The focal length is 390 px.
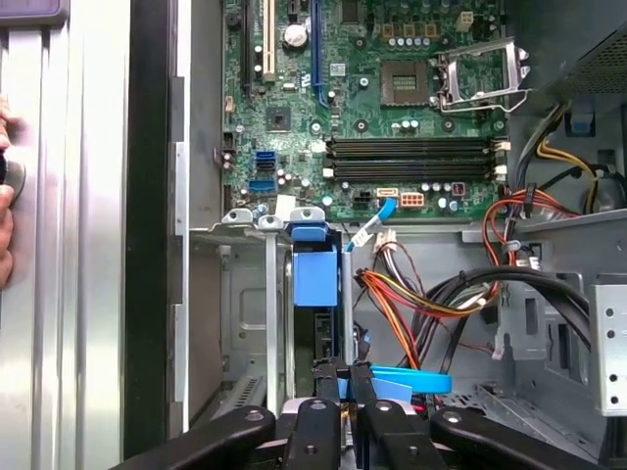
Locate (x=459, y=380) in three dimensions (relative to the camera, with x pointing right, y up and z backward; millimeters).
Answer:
(127, -122, -334)

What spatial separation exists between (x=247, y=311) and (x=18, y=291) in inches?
8.27

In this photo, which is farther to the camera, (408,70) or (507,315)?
(408,70)

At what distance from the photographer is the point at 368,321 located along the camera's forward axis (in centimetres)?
33.8

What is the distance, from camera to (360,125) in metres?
0.335

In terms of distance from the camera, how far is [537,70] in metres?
0.299

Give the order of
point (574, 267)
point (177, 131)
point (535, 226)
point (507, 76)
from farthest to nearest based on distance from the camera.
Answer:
point (507, 76)
point (535, 226)
point (574, 267)
point (177, 131)

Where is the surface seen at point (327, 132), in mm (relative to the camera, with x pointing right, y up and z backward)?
(12, 93, -335)

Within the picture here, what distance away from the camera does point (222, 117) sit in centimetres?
33.7

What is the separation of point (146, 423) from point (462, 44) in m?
0.366

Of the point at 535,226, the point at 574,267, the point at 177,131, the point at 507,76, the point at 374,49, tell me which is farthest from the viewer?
the point at 374,49

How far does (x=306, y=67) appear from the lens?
13.36 inches

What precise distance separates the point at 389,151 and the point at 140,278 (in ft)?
0.752

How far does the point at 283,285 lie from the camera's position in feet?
0.651

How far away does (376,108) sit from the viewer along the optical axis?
336mm

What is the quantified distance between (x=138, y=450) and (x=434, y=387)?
6.23 inches

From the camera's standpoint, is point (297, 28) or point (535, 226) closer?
point (535, 226)

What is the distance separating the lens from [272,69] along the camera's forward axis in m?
0.324

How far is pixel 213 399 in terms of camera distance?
0.938 ft

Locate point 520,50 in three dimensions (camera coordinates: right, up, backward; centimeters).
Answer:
(16.7, 15.3, -30.9)

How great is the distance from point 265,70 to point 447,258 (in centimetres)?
22.4

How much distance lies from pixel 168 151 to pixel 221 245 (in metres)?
0.156
